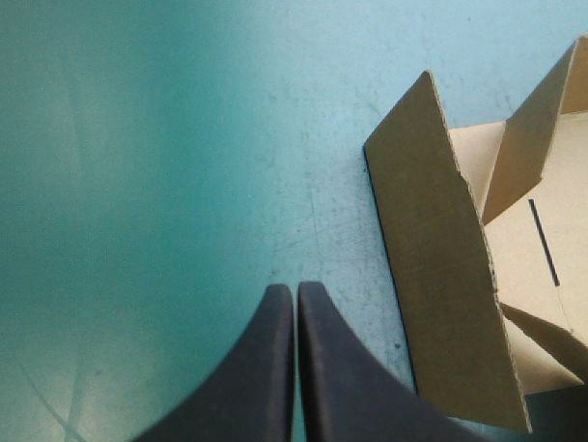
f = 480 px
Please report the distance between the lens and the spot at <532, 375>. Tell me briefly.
I'd estimate 29.8 centimeters.
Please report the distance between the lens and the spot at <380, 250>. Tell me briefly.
I'd estimate 31.8 centimeters.
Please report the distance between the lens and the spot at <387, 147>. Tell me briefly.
I'd estimate 29.6 centimeters.
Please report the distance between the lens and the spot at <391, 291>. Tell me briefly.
I'd estimate 31.2 centimeters.
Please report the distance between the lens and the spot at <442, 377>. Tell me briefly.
I'd estimate 26.8 centimeters.
